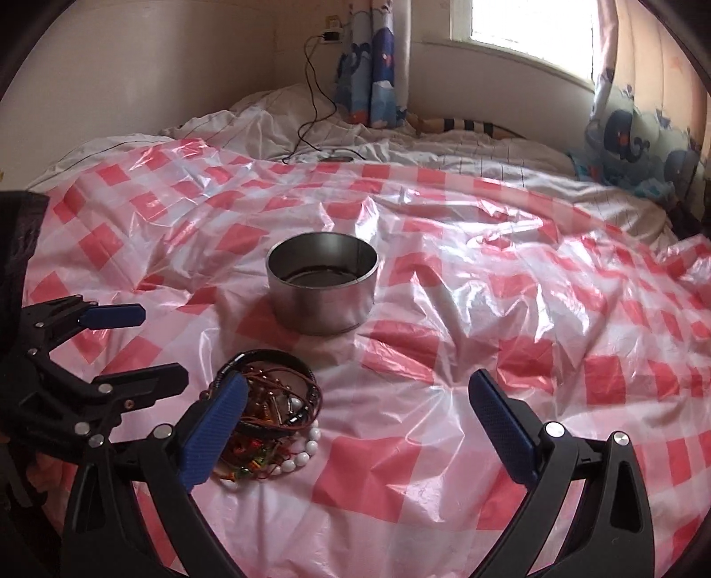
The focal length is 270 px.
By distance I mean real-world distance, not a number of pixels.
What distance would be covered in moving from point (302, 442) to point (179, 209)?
0.42m

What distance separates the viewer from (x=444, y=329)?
0.752 feet

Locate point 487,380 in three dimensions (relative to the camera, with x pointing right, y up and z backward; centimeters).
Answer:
(5.1, -3.2, -9.4)

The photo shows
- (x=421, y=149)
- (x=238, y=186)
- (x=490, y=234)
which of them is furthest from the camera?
(x=421, y=149)

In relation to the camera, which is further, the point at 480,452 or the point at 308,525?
the point at 480,452

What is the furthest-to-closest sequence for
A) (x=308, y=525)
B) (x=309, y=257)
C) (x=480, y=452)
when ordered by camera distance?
(x=309, y=257), (x=480, y=452), (x=308, y=525)

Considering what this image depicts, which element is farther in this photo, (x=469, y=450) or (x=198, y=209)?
(x=198, y=209)

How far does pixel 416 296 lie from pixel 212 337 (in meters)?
0.20

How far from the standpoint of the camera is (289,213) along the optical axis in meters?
0.36

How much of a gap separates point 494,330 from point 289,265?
205mm

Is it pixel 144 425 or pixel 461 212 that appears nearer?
pixel 144 425

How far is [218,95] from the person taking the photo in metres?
0.69

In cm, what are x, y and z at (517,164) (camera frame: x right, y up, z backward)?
(47.5, 39.7, -64.0)

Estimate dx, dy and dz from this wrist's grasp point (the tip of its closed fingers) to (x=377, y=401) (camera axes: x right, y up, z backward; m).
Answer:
(0.013, -0.036, -0.055)

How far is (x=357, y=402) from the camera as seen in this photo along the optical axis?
184 mm

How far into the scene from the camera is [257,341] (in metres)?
0.22

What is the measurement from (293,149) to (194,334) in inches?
27.31

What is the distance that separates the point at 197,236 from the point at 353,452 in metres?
0.34

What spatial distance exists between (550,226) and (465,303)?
330mm

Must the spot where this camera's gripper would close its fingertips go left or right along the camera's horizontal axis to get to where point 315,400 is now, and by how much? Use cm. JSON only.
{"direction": "left", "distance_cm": 2.9}

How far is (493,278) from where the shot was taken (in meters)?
0.28

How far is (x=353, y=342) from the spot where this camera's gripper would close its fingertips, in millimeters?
90

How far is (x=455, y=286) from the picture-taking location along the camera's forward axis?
0.26m

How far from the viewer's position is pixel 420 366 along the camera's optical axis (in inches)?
8.14

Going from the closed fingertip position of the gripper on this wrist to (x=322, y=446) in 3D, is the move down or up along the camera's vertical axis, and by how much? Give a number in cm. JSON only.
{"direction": "down", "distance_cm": 5.9}

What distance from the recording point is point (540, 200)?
1.378 feet

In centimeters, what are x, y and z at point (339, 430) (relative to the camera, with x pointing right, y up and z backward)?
(-1.2, -8.9, -16.9)
